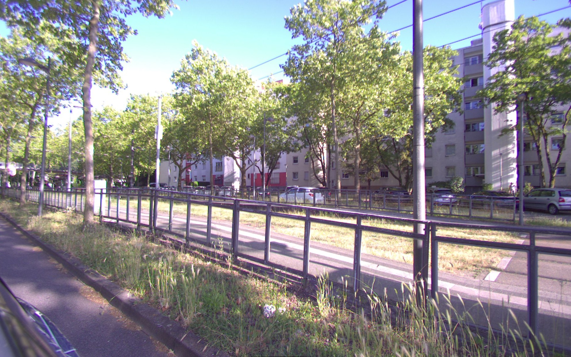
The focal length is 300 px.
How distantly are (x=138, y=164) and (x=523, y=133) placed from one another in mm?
60573

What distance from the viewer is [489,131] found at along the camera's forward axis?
32.6m

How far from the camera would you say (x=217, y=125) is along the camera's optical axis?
94.2 feet

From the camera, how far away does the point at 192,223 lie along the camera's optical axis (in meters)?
8.13

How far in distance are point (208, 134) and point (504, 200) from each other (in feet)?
82.5

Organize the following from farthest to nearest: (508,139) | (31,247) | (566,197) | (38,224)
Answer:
(508,139) → (566,197) → (38,224) → (31,247)

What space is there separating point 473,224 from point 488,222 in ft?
3.31

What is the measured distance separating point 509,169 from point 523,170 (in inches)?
1024

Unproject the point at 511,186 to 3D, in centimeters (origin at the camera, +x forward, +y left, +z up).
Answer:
(2840, -2203, -79)

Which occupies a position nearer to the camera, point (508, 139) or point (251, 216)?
point (251, 216)

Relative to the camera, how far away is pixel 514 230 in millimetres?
9411

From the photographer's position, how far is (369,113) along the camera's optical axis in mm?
28627

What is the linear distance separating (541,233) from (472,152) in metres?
33.6

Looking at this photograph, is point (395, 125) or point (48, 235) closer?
point (48, 235)

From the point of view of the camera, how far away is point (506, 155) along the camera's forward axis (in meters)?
31.6

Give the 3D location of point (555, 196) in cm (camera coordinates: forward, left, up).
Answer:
(1678, -1552, -103)

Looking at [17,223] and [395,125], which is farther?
[395,125]

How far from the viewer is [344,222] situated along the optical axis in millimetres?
11015

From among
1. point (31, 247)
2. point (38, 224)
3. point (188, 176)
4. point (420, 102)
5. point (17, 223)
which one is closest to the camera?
point (420, 102)

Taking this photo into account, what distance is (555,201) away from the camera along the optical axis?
658 inches

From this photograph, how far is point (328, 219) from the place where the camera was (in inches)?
493

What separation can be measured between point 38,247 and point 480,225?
512 inches

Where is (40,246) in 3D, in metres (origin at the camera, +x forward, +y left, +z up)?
(6.81, 5.52, -1.53)
